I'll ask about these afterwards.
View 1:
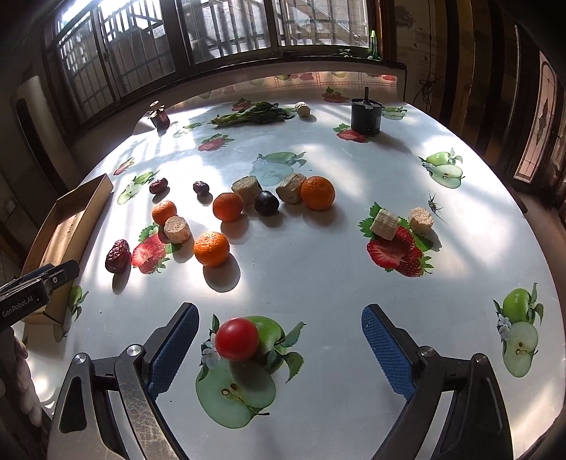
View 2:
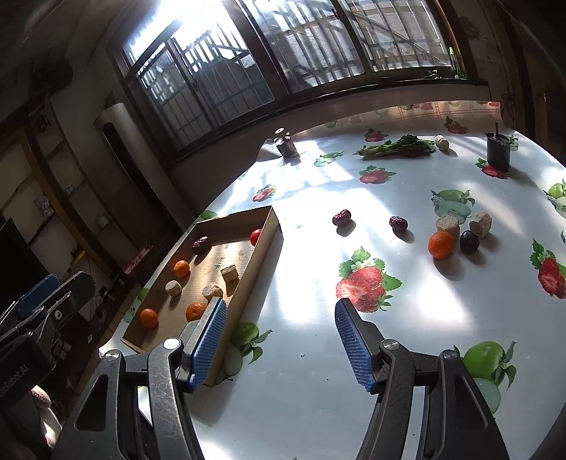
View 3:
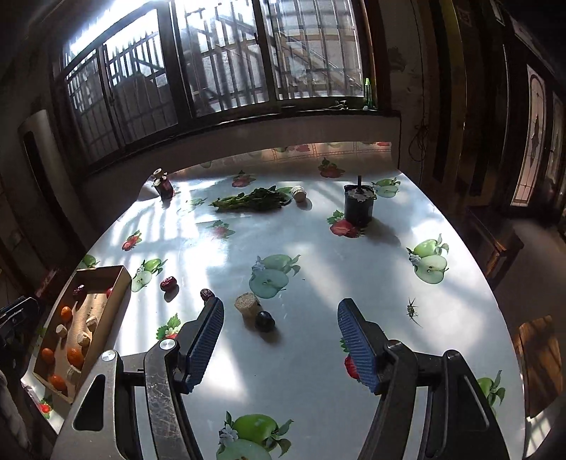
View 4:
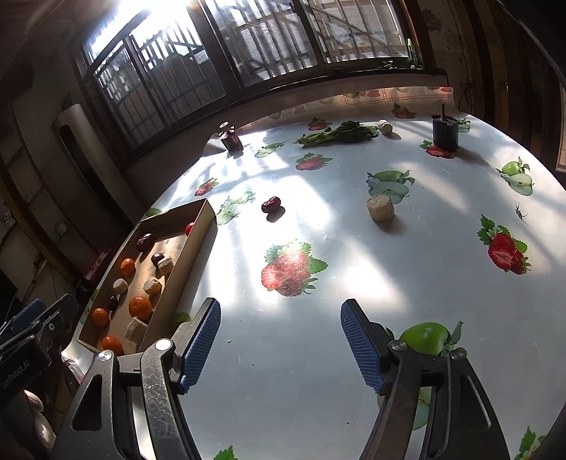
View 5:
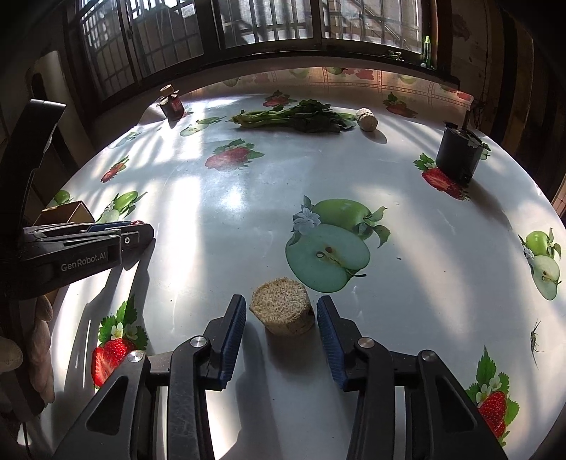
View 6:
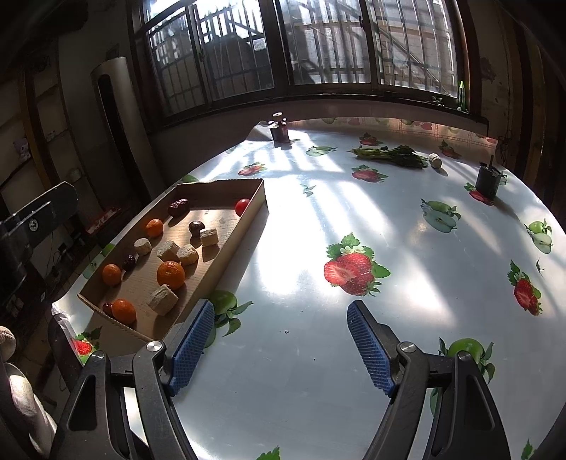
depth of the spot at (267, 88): 1255 mm.
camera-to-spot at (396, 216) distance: 286 mm.
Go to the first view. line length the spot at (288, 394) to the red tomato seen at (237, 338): 54 mm.
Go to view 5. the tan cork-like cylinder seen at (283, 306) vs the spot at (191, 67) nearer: The tan cork-like cylinder seen at (283, 306).
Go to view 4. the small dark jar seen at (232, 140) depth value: 650 mm.
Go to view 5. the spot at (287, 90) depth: 412 mm.
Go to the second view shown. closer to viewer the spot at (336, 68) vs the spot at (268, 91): The spot at (336, 68).
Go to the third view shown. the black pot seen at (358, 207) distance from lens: 379 mm.
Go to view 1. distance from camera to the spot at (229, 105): 558 mm.
